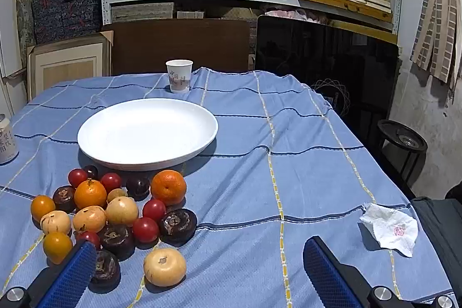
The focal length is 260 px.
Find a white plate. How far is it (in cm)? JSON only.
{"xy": [158, 132], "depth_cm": 49.6}
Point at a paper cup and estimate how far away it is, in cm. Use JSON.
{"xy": [179, 70], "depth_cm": 64.6}
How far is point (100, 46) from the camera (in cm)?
135.6
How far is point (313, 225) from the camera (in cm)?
30.9
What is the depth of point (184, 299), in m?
0.229
